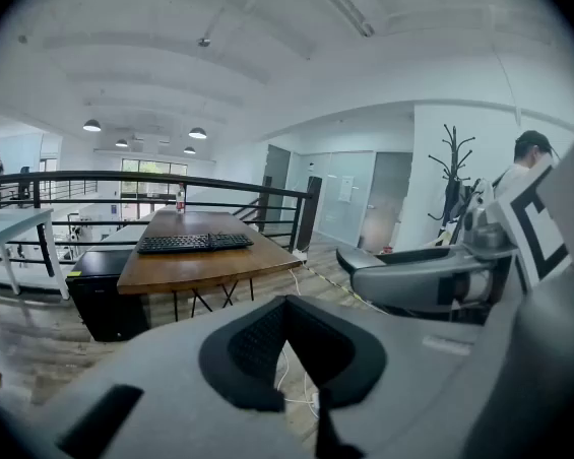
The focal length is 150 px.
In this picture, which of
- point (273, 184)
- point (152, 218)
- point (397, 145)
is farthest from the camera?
point (273, 184)

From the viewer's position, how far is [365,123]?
9.590ft

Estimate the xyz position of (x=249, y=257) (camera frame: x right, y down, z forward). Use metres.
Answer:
(-0.144, 0.108, 0.574)

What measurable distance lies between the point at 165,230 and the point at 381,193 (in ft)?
12.610

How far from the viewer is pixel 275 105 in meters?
2.589

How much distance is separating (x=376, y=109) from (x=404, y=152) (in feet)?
6.570

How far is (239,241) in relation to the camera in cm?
63.9

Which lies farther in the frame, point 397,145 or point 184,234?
point 397,145

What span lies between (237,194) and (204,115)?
3866 millimetres

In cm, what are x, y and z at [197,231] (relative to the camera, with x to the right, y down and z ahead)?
(-46.8, 1.1, 73.2)

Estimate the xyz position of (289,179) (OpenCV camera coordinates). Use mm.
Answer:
(73, -1633, 4810)

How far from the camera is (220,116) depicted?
4.233 metres

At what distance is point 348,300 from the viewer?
1.543 m

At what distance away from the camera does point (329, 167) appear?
158.48 inches

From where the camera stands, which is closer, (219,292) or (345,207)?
(219,292)

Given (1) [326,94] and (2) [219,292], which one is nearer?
(2) [219,292]

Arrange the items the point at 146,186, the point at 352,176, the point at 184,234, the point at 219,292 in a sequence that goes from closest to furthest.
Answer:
the point at 184,234 < the point at 219,292 < the point at 352,176 < the point at 146,186

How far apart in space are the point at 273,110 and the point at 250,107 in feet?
4.472

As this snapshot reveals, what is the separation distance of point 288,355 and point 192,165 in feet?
26.079

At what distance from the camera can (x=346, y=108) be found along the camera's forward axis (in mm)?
1529

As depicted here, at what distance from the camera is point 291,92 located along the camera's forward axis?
2.227m

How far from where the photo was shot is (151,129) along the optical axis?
13.130ft

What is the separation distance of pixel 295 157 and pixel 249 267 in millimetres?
4882
